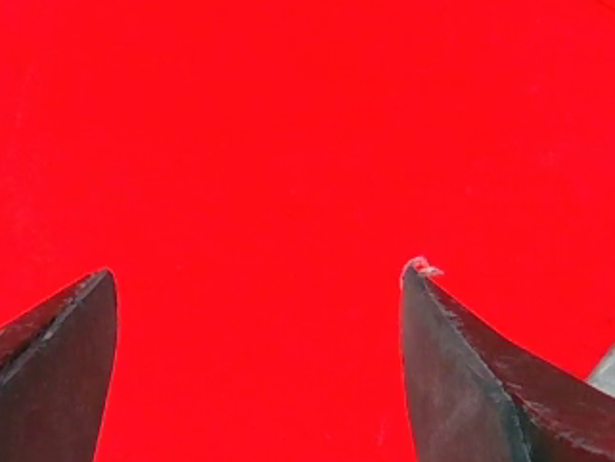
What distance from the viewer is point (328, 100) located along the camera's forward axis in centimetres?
26.1

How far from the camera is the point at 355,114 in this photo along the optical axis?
0.26m

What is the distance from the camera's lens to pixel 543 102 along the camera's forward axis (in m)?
0.24

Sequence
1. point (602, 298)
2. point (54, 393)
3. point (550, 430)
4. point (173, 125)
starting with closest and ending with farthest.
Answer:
point (550, 430) → point (54, 393) → point (602, 298) → point (173, 125)

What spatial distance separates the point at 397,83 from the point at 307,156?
0.129 ft

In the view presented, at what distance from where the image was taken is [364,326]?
25.4 cm

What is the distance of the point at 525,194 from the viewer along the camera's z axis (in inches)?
9.51

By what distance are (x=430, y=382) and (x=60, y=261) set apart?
8.08 inches

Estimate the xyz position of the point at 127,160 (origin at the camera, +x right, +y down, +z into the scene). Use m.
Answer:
(-0.068, -0.027, 0.282)

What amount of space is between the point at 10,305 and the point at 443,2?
199 millimetres

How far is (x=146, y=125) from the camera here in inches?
11.04

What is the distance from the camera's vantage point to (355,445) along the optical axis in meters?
0.25

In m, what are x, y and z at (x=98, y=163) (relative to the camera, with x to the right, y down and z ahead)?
(-0.080, -0.026, 0.285)

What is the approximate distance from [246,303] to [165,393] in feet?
0.15

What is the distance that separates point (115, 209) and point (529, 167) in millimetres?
149

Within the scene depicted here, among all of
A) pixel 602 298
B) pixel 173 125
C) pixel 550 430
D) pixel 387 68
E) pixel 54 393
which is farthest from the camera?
pixel 173 125

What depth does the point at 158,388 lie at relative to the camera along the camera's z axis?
273 mm

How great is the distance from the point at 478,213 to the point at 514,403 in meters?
0.17

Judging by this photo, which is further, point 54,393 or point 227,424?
point 227,424

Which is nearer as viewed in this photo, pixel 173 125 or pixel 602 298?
pixel 602 298

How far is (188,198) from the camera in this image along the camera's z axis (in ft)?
0.90

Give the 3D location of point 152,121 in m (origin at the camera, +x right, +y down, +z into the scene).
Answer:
(-0.058, -0.041, 0.280)

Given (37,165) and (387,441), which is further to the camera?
(37,165)
